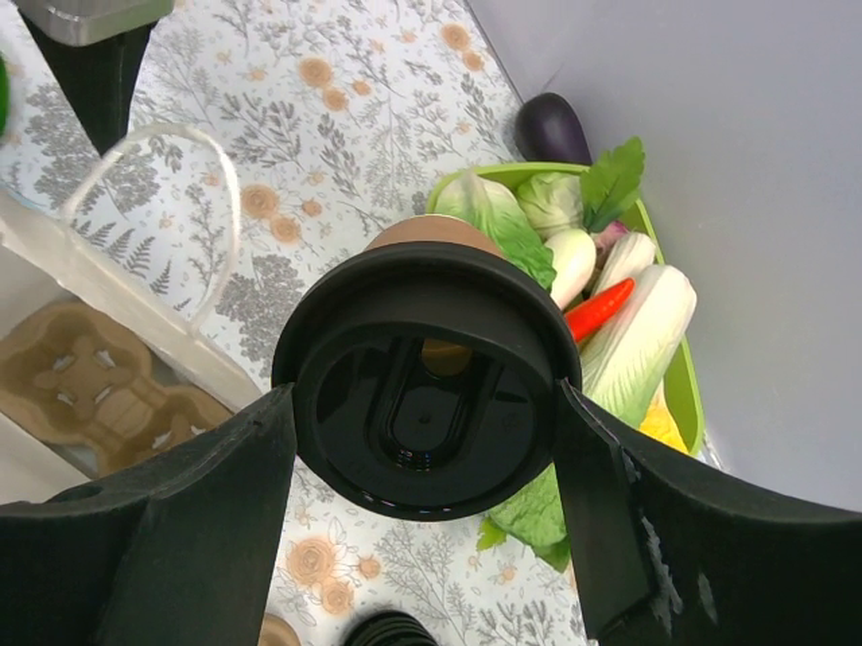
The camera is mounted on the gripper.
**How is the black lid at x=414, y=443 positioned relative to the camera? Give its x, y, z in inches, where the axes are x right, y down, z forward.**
-0.2, 1.3, 6.0

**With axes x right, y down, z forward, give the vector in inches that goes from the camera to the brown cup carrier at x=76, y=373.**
-11.6, 1.5, 17.0

